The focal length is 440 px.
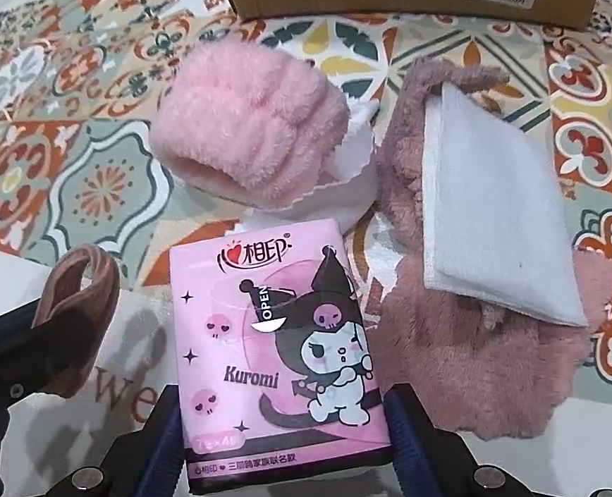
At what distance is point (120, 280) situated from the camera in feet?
0.634

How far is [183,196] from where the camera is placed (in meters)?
0.207

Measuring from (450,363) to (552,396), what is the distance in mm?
44

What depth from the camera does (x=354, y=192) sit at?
0.512ft

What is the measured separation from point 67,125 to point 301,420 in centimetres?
25.4

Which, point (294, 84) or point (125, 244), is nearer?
point (294, 84)

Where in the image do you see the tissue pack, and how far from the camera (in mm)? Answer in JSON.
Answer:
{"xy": [276, 350], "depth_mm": 103}

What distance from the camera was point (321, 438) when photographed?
0.302 feet

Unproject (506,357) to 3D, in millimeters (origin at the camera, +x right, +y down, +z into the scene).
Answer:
(73, 38, 142)

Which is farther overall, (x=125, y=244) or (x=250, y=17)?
(x=250, y=17)

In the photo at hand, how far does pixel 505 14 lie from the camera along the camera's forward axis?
0.220m

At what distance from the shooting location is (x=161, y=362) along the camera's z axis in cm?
17.4

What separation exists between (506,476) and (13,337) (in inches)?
5.50

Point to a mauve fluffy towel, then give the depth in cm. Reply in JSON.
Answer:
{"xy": [478, 357], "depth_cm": 14.6}

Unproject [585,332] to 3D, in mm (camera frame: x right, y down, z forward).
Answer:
(109, 30, 141)

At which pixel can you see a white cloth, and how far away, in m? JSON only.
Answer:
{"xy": [491, 210], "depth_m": 0.140}

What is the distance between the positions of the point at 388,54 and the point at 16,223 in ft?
0.793

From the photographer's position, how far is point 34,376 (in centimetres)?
11.0

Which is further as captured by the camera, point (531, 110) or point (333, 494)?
point (531, 110)

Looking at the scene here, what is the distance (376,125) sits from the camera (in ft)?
0.670
